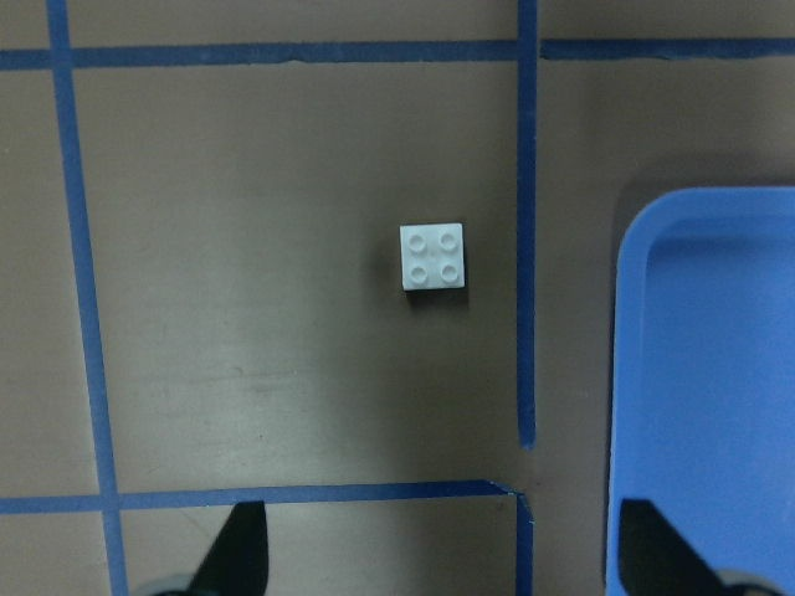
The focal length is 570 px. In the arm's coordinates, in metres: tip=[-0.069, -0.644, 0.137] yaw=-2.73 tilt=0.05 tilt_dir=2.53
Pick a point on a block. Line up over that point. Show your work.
Block: pixel (431, 248)
Going straight down, the gripper lands at: (415, 363)
Gap right in the picture ≈ 0.008 m
Gap up in the picture ≈ 0.063 m
Picture right, in the arm's axes = (cos(yaw), sin(yaw)) = (cos(-2.73), sin(-2.73)) = (-0.916, -0.400)
Picture up, in the arm's axes = (-sin(yaw), cos(yaw)) = (0.400, -0.916)
Move = gap right * picture right + gap up * picture up = 0.008 * (-0.916, -0.400) + 0.063 * (0.400, -0.916) = (0.018, -0.061) m
Target = tip + move = (-0.069, -0.644) + (0.018, -0.061) = (-0.051, -0.705) m
Length of the move = sqrt(0.018^2 + (-0.061)^2) = 0.064 m
Lined up before moving (within 0.02 m)? 0.064 >= 0.02, so no
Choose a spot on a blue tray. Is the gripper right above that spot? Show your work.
Blue tray: pixel (702, 446)
Going straight down, the gripper lands at: (415, 363)
Gap right in the picture ≈ 0.156 m
Gap up in the picture ≈ -0.047 m
Picture right, in the arm's axes = (cos(yaw), sin(yaw)) = (cos(-2.73), sin(-2.73)) = (-0.916, -0.400)
Picture up, in the arm's axes = (-sin(yaw), cos(yaw)) = (0.400, -0.916)
Move = gap right * picture right + gap up * picture up = 0.156 * (-0.916, -0.400) + (-0.047) * (0.400, -0.916) = (-0.162, -0.019) m
Target = tip + move = (-0.069, -0.644) + (-0.162, -0.019) = (-0.231, -0.663) m
Length of the move = sqrt((-0.162)^2 + (-0.019)^2) = 0.163 m
Lined up (within 0.02 m)? 0.163 >= 0.02, so no
